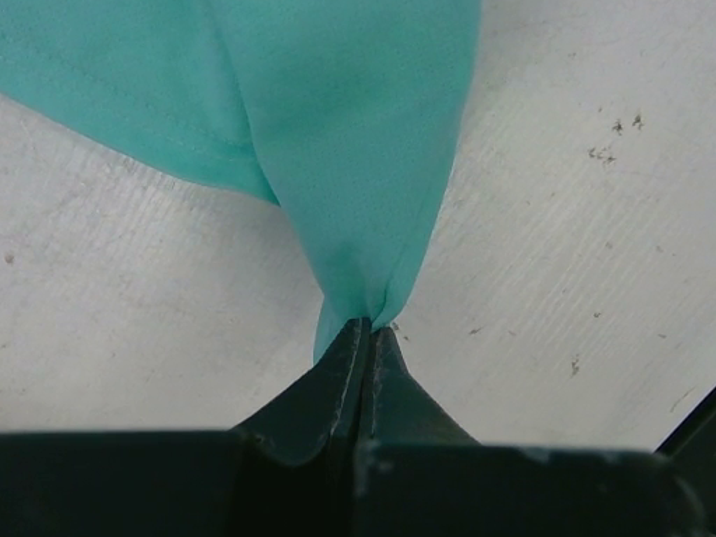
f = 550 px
How far back is the spot at pixel (643, 445) relative to the spot at pixel (449, 292), as seen by the camera in cm? Round it.

4

Is the spot at pixel (155, 169) located more distant from the camera compared to the spot at pixel (582, 355)?

no

Does the spot at pixel (306, 188) fall at a range of less than 10 centimetres from the camera?

no

